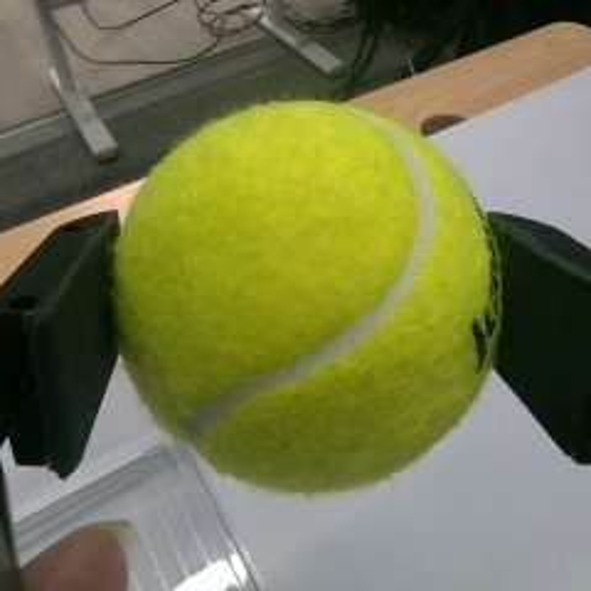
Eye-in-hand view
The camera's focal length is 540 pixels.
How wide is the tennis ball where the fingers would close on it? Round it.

7 cm

